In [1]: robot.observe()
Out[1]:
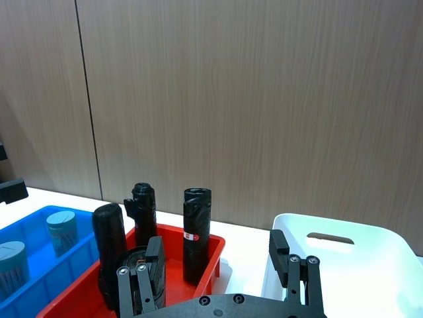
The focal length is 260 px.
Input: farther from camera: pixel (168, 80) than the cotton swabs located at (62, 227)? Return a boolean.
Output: True
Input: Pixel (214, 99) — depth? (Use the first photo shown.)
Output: Its depth is about 22 inches.
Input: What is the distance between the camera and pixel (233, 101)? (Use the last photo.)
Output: It's about 22 inches away.
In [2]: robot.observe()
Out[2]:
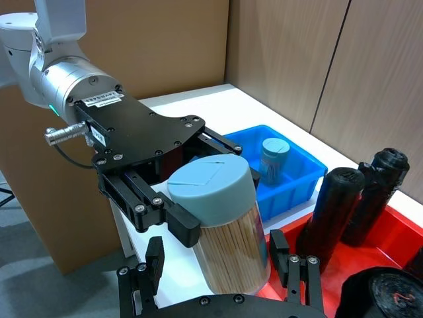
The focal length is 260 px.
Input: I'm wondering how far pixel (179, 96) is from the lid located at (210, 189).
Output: Close to 29 inches.
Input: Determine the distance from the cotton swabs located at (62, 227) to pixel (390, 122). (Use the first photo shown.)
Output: About 25 inches, straight-line.
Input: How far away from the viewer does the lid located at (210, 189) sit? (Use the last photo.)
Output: It's 5 inches away.
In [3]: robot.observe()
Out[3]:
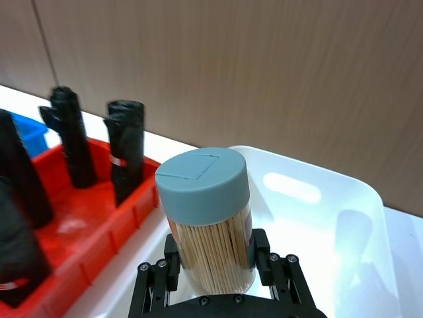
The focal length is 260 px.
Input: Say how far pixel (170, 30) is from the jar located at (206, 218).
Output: Close to 16 inches.
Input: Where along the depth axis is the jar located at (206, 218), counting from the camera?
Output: 5 inches, roughly.
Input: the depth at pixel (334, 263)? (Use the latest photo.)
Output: The camera is 13 inches from pixel (334, 263).
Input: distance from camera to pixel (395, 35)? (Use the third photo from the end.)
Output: 17 inches, roughly.
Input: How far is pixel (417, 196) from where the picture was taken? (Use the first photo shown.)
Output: It's about 20 inches away.
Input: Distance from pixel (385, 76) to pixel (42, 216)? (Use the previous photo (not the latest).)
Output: Best guess: 38 inches.
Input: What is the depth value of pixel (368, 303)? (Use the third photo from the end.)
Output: Approximately 16 inches.
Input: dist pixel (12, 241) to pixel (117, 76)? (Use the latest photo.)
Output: About 16 inches apart.
